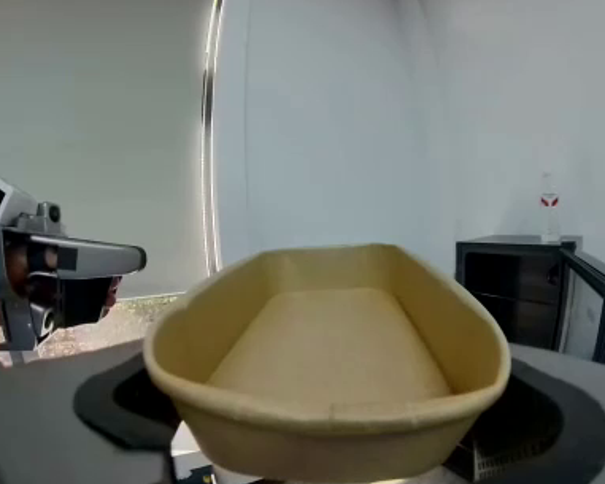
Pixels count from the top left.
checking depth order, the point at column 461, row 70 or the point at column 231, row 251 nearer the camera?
point at column 231, row 251
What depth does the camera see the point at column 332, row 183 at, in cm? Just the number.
89.7
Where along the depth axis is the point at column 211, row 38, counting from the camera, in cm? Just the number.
83.3
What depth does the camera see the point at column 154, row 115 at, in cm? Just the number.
79.1
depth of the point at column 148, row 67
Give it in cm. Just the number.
75.3
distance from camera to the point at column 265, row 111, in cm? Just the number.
78.0
